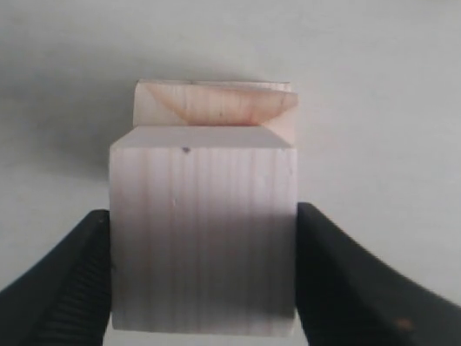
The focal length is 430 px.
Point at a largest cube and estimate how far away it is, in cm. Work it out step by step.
Location: (203, 197)
Endpoints: (111, 231), (294, 231)
Apparent span = 294 - 111 = 183 px
True span ≈ 4.8 cm
Depth = focal length * true span / apparent span = 430 * 4.8 / 183 = 11.3 cm
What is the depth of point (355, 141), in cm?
29.3
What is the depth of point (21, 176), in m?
0.315
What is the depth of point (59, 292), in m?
0.078
